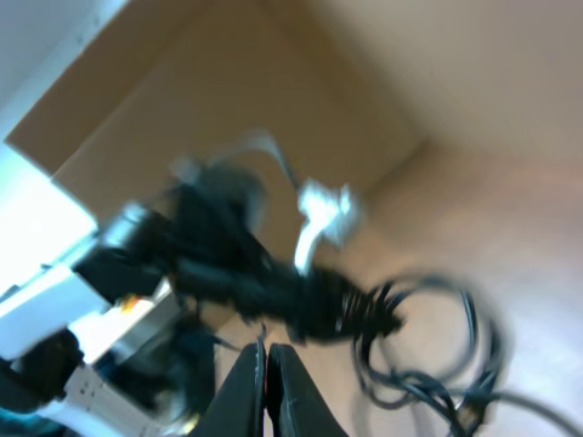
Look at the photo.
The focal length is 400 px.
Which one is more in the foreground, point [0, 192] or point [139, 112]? point [139, 112]
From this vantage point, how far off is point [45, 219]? Looks like 205.9 cm.
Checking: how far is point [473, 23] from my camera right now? I'd say 57.4 cm.
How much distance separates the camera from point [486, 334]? 54.9 cm from the camera.
